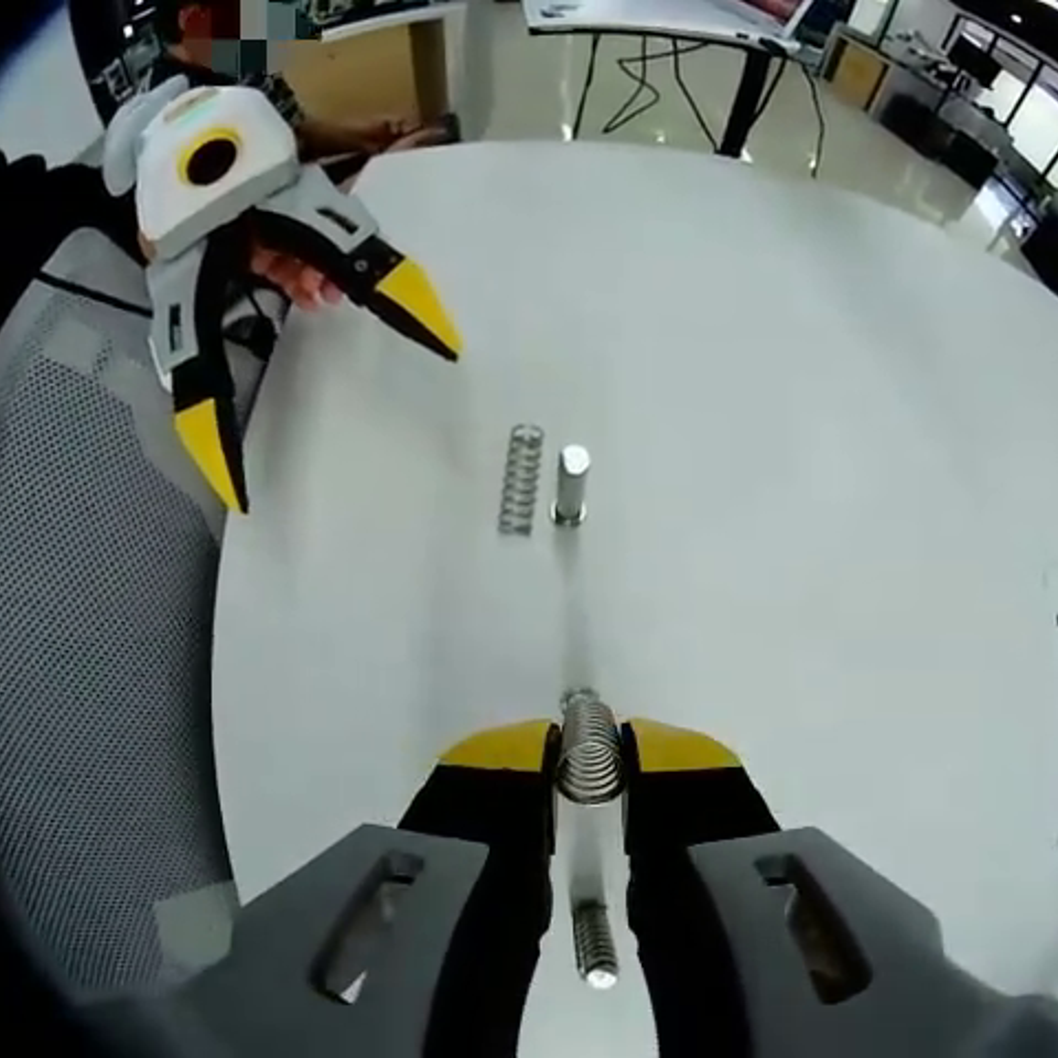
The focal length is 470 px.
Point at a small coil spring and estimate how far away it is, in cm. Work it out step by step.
Pixel: (523, 446)
Opposite edges: (514, 533), (528, 424)
Apparent size = sqrt((528 - 514)^2 + (533 - 424)^2) = 110 px
Real size: about 5.4 cm
Distance = focal length * real size / apparent size = 470 * 5.4 / 110 = 23.1 cm
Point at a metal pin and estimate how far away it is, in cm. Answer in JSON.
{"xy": [567, 512], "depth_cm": 20.6}
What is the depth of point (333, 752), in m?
0.176
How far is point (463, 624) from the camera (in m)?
0.200
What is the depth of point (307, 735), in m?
0.177
